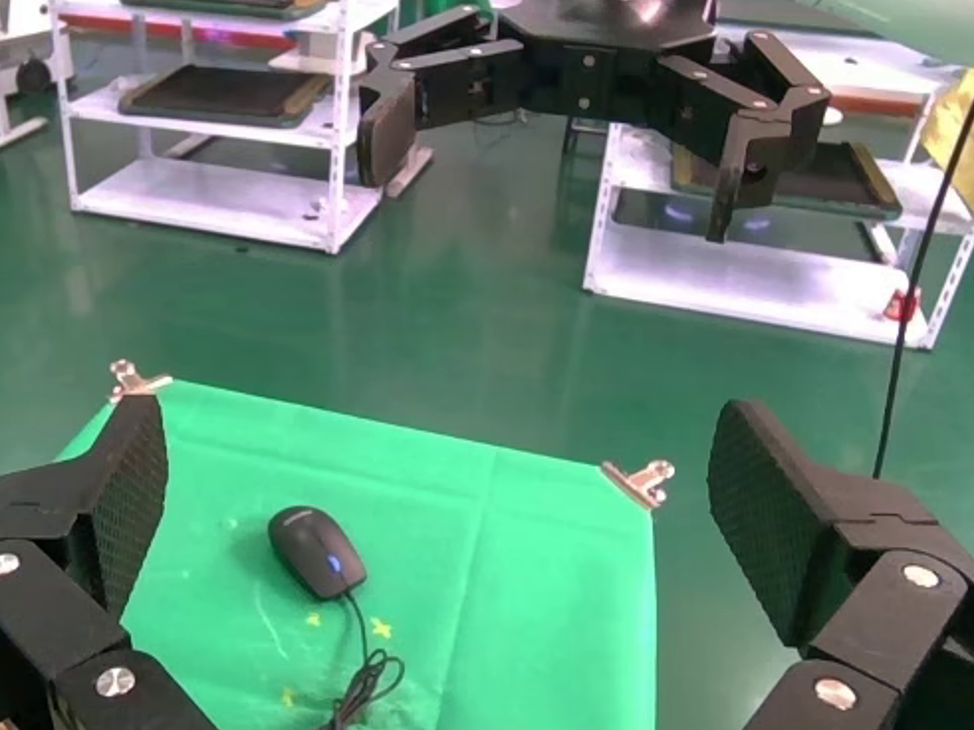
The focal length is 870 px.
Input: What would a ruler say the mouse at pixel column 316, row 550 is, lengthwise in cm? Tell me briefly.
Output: Roughly 9.3 cm at its longest.
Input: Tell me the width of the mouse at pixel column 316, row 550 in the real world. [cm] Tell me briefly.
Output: I'd put it at 5.5 cm.
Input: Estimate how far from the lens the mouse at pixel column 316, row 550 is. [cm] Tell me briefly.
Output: Around 74.6 cm.
